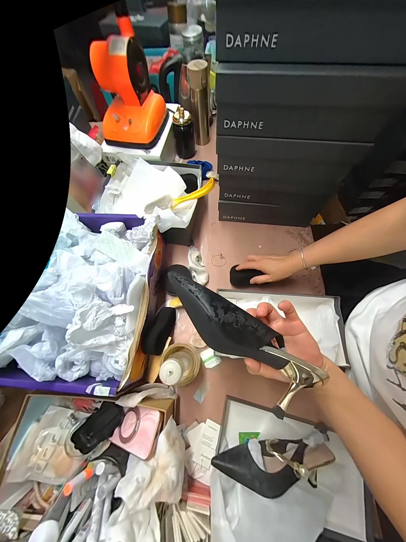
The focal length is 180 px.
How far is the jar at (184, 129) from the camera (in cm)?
71.3
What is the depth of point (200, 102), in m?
0.651
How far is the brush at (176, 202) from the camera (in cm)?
55.0
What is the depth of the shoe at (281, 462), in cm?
36.6
